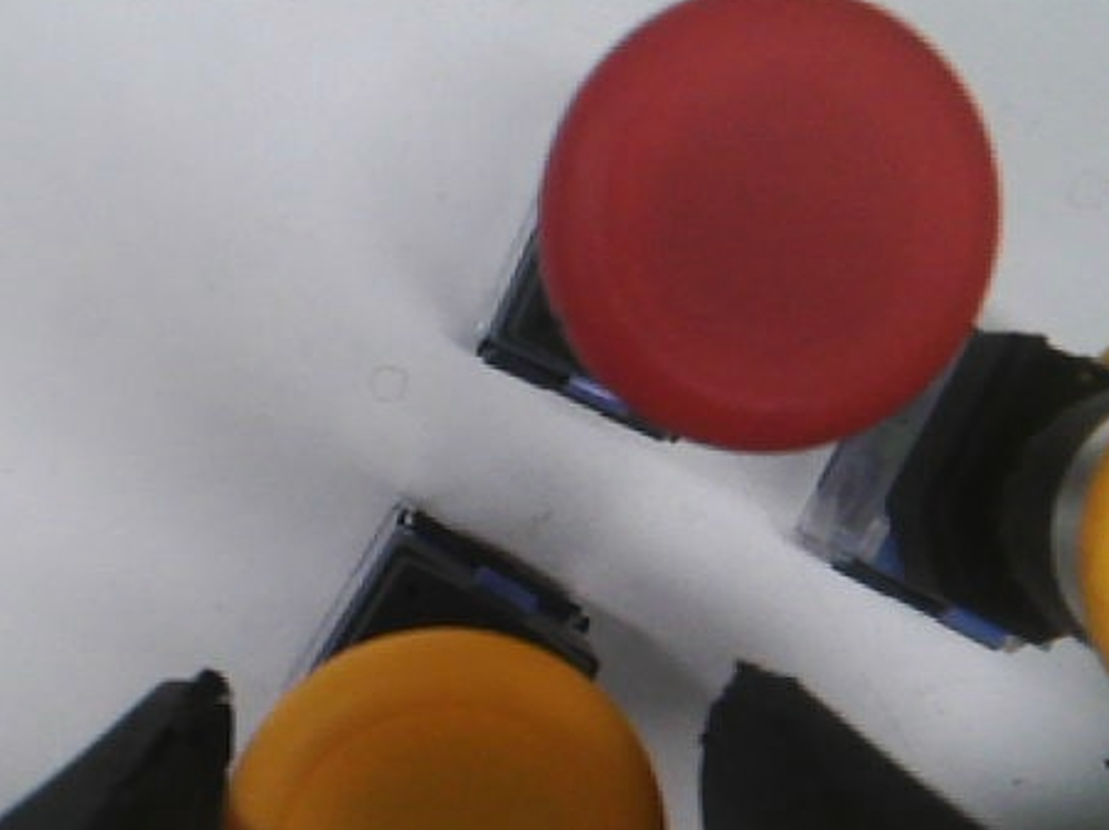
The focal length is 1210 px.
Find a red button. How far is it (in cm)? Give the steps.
Position in the image: (770, 225)
Opposite edges: (540, 216), (996, 216)
Apparent span = 996 - 540 = 456 px
Actual span: about 3.8 cm
Depth = focal length * actual span / apparent span = 1210 * 3.8 / 456 = 10.1 cm
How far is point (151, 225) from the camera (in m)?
0.168
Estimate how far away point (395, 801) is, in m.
0.101
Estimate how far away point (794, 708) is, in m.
0.112
